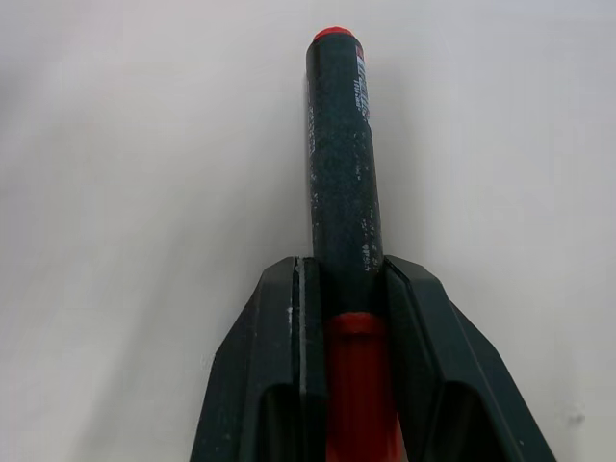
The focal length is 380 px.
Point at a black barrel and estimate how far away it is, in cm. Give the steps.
Location: (347, 245)
Endpoints: (310, 174), (375, 169)
Span in the image = sqrt((375 - 310)^2 + (174 - 169)^2) = 65 px
True span: about 1.6 cm
Depth = focal length * true span / span in the image = 380 * 1.6 / 65 = 9.4 cm
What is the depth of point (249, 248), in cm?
10.3
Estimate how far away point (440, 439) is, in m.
0.062
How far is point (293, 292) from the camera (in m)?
0.074
